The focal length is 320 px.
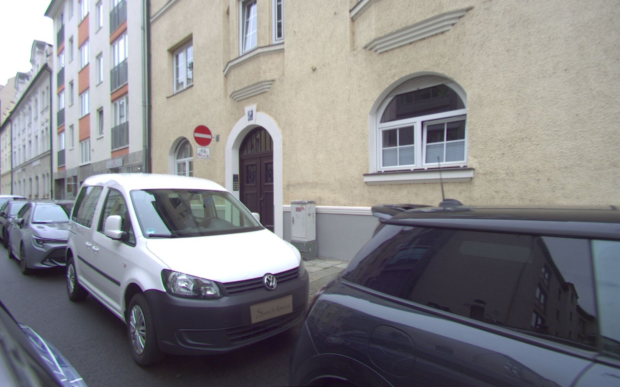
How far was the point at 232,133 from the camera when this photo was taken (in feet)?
28.7

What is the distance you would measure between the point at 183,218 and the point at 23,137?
131ft

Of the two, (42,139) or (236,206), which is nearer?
(236,206)

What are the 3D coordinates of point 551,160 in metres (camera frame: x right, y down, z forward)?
(3.20, -0.41, 4.18)

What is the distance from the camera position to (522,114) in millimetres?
4382

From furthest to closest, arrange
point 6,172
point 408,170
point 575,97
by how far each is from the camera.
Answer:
point 6,172
point 408,170
point 575,97

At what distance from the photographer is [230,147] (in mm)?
8837

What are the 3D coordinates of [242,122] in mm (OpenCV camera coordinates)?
(-1670, -1792, 8526)

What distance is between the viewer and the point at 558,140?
4121mm

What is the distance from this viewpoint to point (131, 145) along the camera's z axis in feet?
45.0

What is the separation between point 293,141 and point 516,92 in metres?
4.25

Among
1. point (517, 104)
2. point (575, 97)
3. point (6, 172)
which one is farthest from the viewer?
point (6, 172)

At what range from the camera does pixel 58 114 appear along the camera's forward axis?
74.8 feet

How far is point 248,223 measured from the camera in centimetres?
433

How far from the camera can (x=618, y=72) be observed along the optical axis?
12.4 feet

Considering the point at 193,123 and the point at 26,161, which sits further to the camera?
the point at 26,161

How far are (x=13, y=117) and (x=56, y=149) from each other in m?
21.9

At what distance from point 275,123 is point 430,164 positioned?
12.4 feet

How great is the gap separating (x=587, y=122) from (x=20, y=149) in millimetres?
45701

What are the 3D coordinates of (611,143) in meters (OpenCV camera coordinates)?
(3.63, -0.57, 3.81)

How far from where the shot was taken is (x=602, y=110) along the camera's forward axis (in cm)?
386

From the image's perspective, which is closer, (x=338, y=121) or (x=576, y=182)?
(x=576, y=182)

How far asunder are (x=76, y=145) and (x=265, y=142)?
56.2 ft
